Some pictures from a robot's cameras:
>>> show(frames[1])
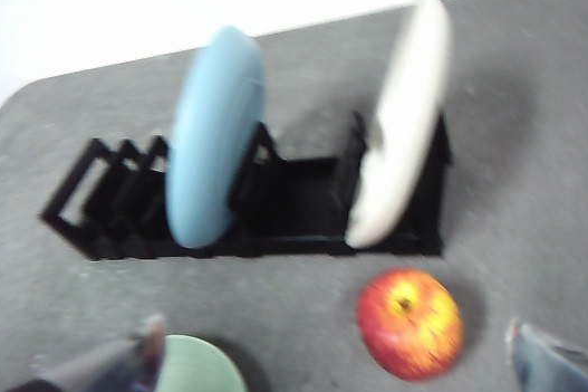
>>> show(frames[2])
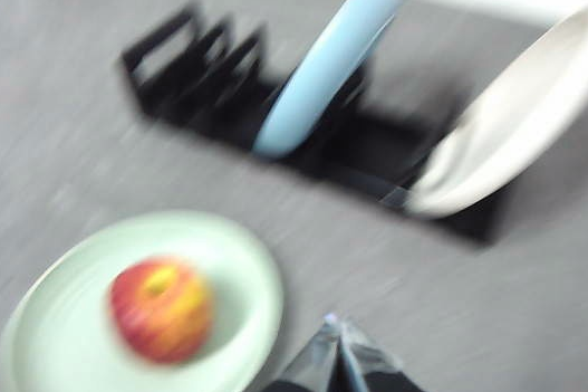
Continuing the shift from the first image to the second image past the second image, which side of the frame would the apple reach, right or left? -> left
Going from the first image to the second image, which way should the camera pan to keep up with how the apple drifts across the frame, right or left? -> left
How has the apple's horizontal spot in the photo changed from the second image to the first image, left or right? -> right
